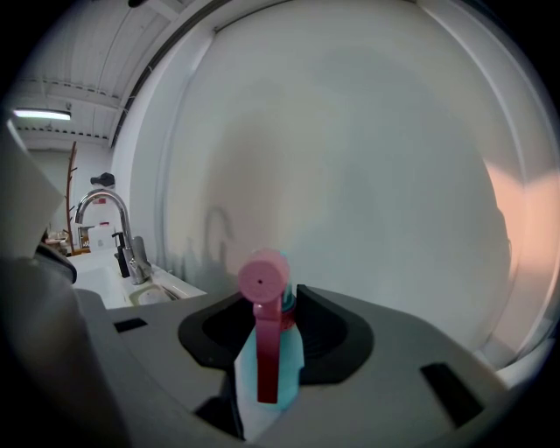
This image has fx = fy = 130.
distance camera point (360,227)
Answer in cm. A rough figure will do. Write numbers in words. Twenty-five centimetres.
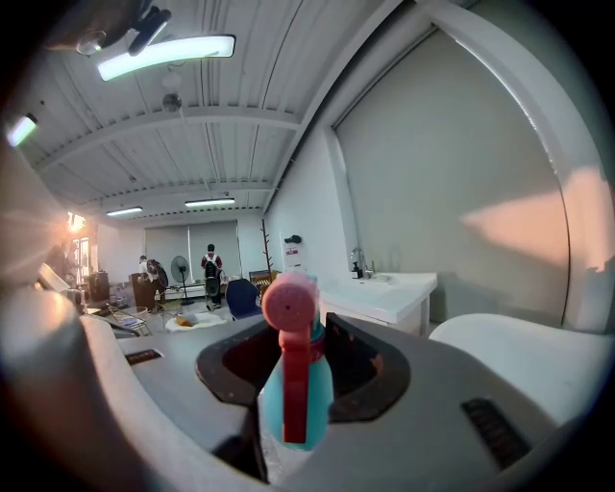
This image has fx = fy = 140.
distance camera point (375,230)
Answer in cm. A rough figure will do. Write numbers in words. One hundred twenty-five centimetres.
